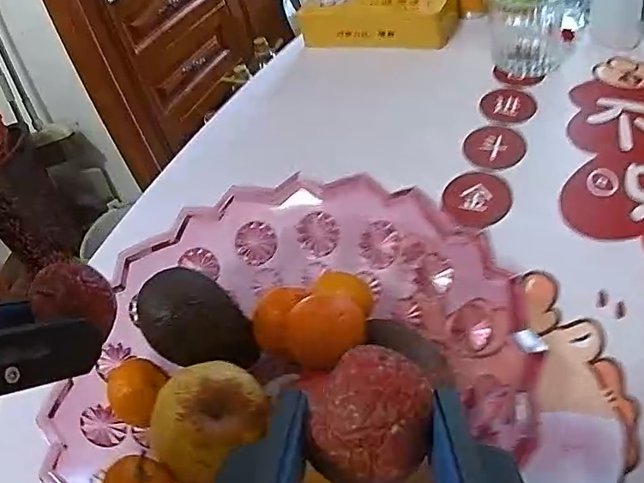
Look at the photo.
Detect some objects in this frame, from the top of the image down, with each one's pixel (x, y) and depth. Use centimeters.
1. orange tangerine: [351, 286], 31.3 cm
2. dark green avocado: [183, 314], 29.0 cm
3. orange tangerine: [269, 326], 30.5 cm
4. orange tangerine: [321, 328], 27.5 cm
5. dark green avocado: [398, 337], 28.7 cm
6. orange tangerine: [134, 386], 27.1 cm

